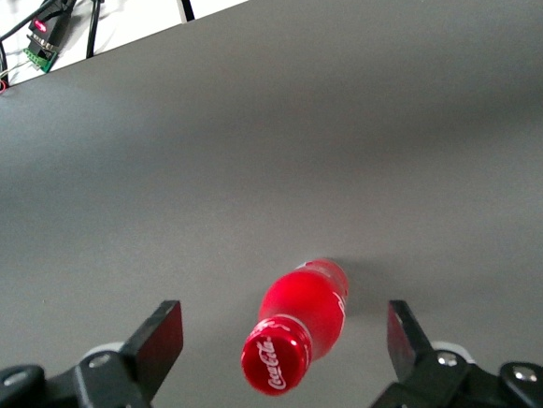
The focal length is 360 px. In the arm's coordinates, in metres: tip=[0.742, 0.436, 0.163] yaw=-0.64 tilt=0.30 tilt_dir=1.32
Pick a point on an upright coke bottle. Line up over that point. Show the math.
Upright coke bottle: pixel (305, 321)
Spot straight below the gripper: (294, 294)
Error right in the image: about 0.007 m
Error up in the image: about -0.011 m
Image right, in the arm's axes = (cos(yaw), sin(yaw)) = (cos(-0.64), sin(-0.64)) = (0.802, -0.597)
Image up, in the arm's axes = (-sin(yaw), cos(yaw)) = (0.597, 0.802)
Move = error right * image right + error up * image up = 0.007 * (0.802, -0.597) + (-0.011) * (0.597, 0.802) = (-0.001, -0.013) m
Target = tip + move = (0.742, 0.436) + (-0.001, -0.013) = (0.741, 0.423) m
Distance to move = sqrt((-0.001)^2 + (-0.013)^2) = 0.013 m
Lined up before the move (within 0.02 m)? 0.013 < 0.02, so yes
